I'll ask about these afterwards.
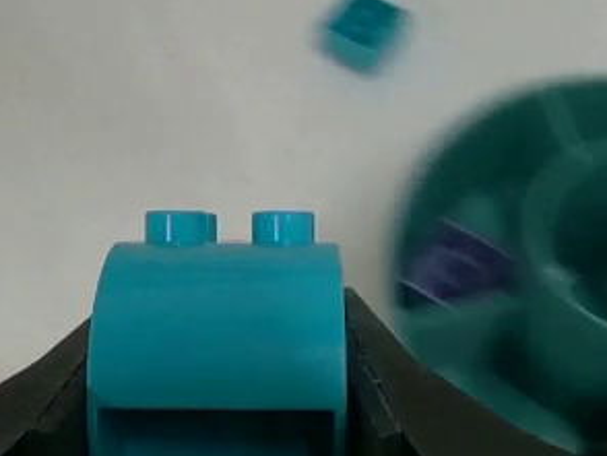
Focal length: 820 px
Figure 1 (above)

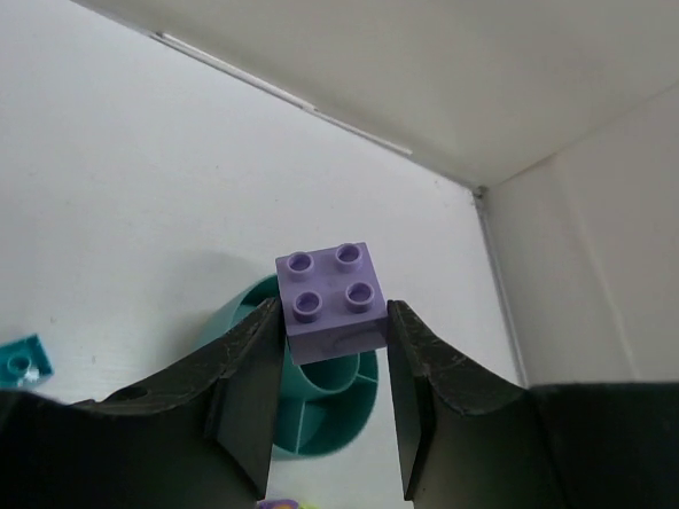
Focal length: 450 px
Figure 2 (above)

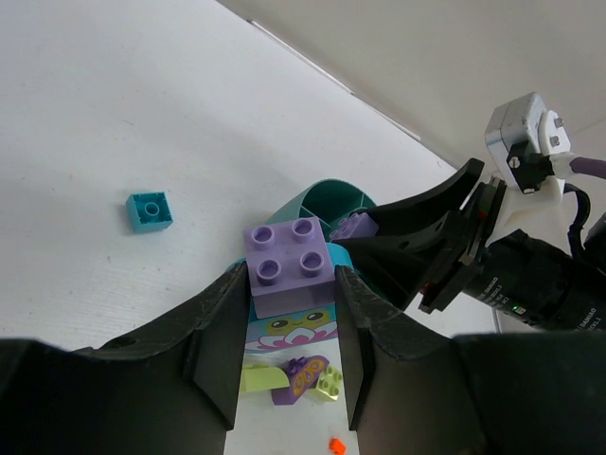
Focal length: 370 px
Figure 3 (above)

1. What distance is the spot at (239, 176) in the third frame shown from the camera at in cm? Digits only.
44.5
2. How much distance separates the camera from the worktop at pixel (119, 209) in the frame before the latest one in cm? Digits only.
40.8
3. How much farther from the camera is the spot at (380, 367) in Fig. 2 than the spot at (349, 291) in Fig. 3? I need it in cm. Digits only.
42.3
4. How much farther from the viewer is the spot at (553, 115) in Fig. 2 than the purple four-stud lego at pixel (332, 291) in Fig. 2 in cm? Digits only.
58.7
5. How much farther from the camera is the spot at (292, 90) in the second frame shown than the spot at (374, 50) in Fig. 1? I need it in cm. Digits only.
23.0
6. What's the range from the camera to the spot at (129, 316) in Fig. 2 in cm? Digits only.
37.7
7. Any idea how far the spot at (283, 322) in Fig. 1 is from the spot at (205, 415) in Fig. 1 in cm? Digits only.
1.7
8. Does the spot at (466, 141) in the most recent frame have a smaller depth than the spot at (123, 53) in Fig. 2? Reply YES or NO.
NO
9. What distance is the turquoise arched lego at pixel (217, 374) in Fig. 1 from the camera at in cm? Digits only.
10.4
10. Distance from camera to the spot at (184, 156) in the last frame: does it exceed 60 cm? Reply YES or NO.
NO
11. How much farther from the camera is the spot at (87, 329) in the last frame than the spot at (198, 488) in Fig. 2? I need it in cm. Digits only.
22.6
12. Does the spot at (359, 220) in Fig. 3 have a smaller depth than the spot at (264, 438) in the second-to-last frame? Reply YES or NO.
NO
